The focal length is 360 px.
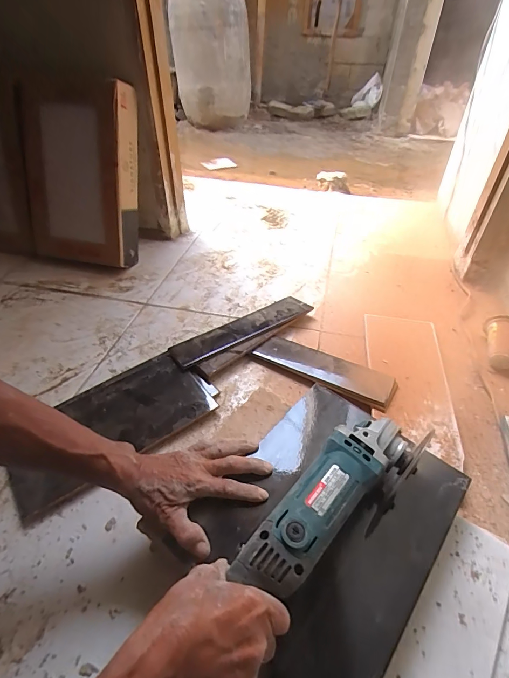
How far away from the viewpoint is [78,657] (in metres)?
0.376

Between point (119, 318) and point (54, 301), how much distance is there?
0.540ft

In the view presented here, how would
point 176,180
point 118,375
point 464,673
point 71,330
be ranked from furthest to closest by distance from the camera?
point 176,180 → point 71,330 → point 118,375 → point 464,673

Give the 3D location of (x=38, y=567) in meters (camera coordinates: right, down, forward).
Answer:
(-0.262, 0.276, 0.439)

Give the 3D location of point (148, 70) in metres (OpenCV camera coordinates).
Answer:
(-0.241, -0.609, 0.822)

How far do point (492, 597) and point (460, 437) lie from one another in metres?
0.224

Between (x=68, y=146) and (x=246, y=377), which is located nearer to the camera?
(x=246, y=377)

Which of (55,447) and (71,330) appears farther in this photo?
(71,330)

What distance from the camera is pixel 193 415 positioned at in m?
0.586

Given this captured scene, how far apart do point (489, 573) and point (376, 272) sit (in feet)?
2.386

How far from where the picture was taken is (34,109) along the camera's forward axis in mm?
830

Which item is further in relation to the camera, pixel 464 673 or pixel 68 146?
pixel 68 146

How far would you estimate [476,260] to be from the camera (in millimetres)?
917

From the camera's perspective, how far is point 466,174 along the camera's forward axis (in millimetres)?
1211

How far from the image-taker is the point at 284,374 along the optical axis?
68.1 centimetres

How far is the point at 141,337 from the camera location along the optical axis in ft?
2.486

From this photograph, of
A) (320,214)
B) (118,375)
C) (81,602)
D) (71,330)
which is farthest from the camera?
(320,214)

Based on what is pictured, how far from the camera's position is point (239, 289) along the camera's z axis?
0.897 m

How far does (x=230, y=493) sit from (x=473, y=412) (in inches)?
18.39

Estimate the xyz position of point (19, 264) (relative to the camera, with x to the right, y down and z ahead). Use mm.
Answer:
(-612, -195, 946)

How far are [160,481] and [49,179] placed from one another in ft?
2.678

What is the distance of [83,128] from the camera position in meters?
0.818

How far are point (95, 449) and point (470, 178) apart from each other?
136.9cm
